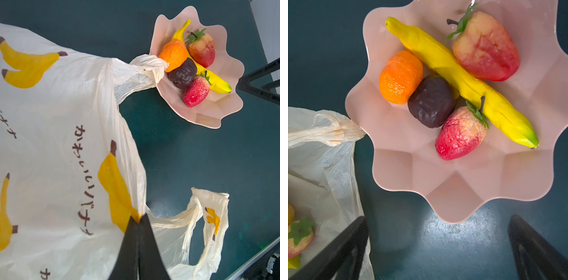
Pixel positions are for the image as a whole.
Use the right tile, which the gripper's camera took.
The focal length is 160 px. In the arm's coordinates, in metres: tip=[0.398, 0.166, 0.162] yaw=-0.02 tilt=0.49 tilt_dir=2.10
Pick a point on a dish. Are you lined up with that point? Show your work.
Dish: at (461, 193)
Spot straight below the gripper: (458, 169)
Error right in the image ≈ 0.006 m
Error up in the image ≈ -0.022 m
Image right, in the arm's axes = (cos(yaw), sin(yaw)) = (cos(-0.02), sin(-0.02)) = (1.000, -0.020)
Image up, in the arm's axes = (-sin(yaw), cos(yaw)) = (0.020, 1.000)
Move = error right × image right + error up × image up = 0.006 × (1.000, -0.020) + (-0.022) × (0.020, 1.000) = (0.006, -0.022) m
Target = tip + move = (0.398, 0.166) + (0.006, -0.022) = (0.404, 0.144) m
Length of the move = √(0.006² + (-0.022)²) = 0.023 m
Lined up (within 0.02 m)? 0.023 ≥ 0.02, so no
